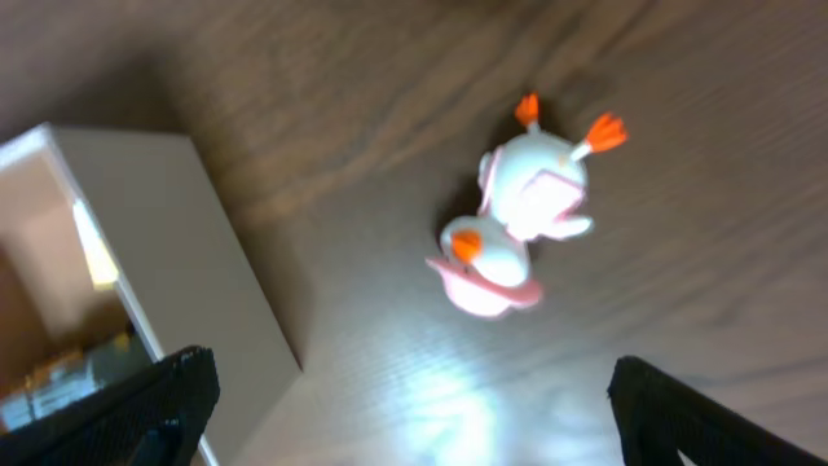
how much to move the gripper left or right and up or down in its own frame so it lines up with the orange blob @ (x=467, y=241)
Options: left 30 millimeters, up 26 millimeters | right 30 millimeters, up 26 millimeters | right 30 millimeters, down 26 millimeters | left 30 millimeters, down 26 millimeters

right 30 millimeters, down 26 millimeters

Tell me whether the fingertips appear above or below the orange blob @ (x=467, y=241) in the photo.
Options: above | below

below

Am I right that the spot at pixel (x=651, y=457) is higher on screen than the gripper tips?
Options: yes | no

no

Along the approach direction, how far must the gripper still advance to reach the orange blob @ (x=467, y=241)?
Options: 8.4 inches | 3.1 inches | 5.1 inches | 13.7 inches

5.1 inches

